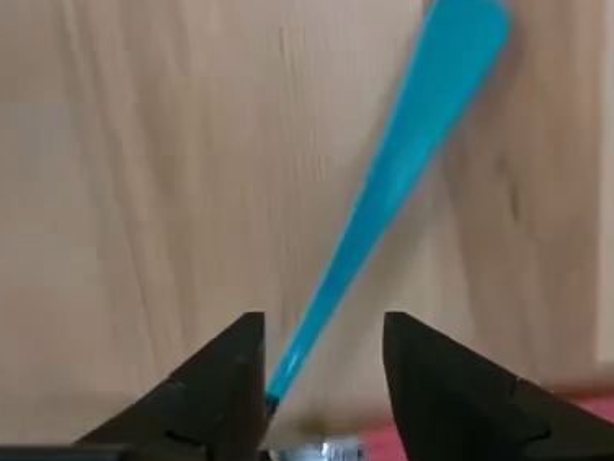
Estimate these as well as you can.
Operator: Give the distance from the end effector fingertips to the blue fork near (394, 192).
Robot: I'd put it at 4.2 cm.
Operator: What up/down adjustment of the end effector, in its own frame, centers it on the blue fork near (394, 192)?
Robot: You'd move 2.3 cm up.
